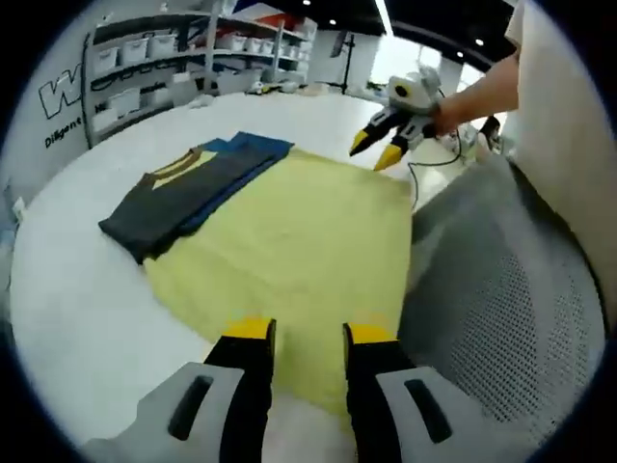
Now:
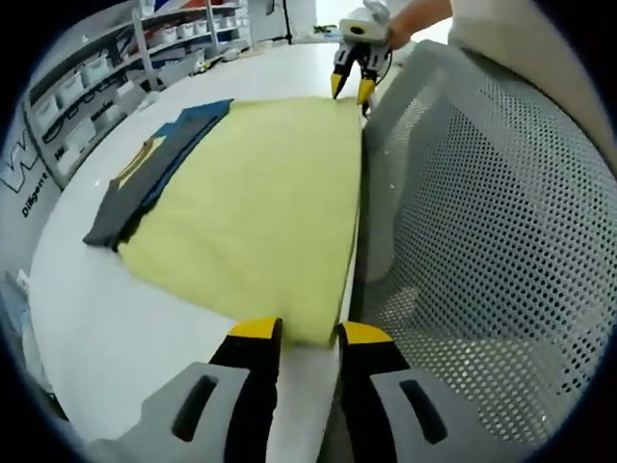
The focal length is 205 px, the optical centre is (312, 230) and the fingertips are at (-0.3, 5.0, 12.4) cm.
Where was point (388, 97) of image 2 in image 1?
[441, 197]
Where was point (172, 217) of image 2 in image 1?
[212, 251]
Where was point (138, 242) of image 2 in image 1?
[168, 264]
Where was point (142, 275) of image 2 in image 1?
[166, 302]
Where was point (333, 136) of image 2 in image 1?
[388, 222]
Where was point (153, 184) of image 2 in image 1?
[198, 207]
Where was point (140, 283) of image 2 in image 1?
[161, 308]
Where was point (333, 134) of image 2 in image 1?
[386, 218]
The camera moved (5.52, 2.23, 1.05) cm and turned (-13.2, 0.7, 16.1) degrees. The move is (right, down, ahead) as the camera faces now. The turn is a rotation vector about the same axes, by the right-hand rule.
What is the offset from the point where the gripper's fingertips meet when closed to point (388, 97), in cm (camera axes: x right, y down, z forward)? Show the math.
In image 1: (441, 197)
Lens distortion: too large to triangulate
Depth by eye ≈ 21.7 cm
Right of the camera ≈ 10.2 cm
Down from the camera ≈ -17.7 cm
Offset = (right, down, depth) − fingertips = (10.2, -17.7, 21.7) − (-0.3, 5.0, 12.4) = (10.5, -22.7, 9.3) cm
Would closing now pinch that exact spot? no
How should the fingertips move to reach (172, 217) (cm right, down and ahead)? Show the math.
In image 1: (212, 251)
Lens distortion: too large to triangulate
Depth by eye ≈ 18.5 cm
Right of the camera ≈ -15.3 cm
Down from the camera ≈ -1.5 cm
Offset = (right, down, depth) − fingertips = (-15.3, -1.5, 18.5) − (-0.3, 5.0, 12.4) = (-15.0, -6.5, 6.1) cm
Would closing now pinch that exact spot? no
